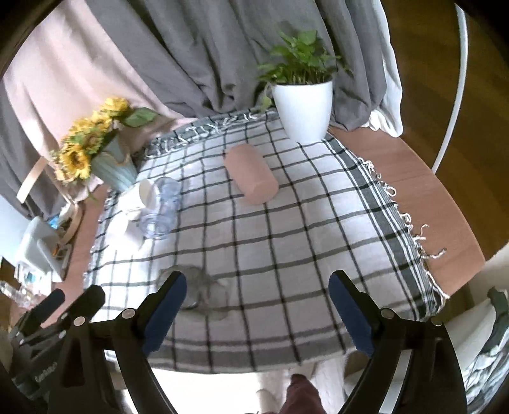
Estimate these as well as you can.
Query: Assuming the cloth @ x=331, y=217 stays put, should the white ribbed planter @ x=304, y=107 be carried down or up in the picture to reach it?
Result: down
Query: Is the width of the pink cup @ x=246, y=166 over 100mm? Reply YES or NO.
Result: NO
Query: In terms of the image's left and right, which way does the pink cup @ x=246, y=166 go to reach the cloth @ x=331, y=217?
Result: right
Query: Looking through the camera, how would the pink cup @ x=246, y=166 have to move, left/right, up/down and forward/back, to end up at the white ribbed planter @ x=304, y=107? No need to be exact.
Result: right by 117mm, then up by 138mm, then forward by 14mm
